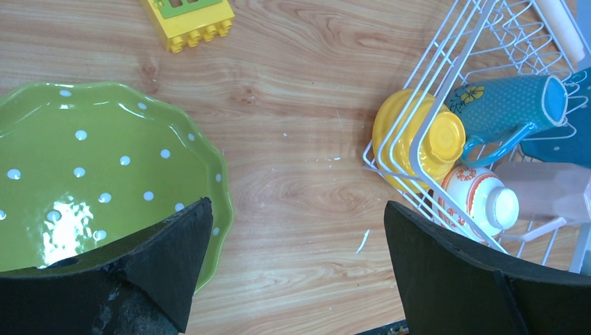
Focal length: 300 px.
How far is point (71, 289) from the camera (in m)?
0.056
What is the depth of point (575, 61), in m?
0.573
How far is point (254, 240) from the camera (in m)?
0.307
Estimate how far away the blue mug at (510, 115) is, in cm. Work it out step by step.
Actual size ≈ 7.7 cm
Edge pixels: (501, 79), (518, 143)
Size in the image = √((518 − 501)² + (143 − 79)²) = 66 px
Distance from the camera = focal length × actual size ÷ size in the image = 300 × 7.7 ÷ 66 = 35.0 cm
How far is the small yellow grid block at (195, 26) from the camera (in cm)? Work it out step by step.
Actual size ≈ 6.4 cm
Edge pixels: (154, 26), (230, 26)
Size in the image = 230 − 154 = 76 px
Distance from the camera = focal length × actual size ÷ size in the image = 300 × 6.4 ÷ 76 = 25.3 cm
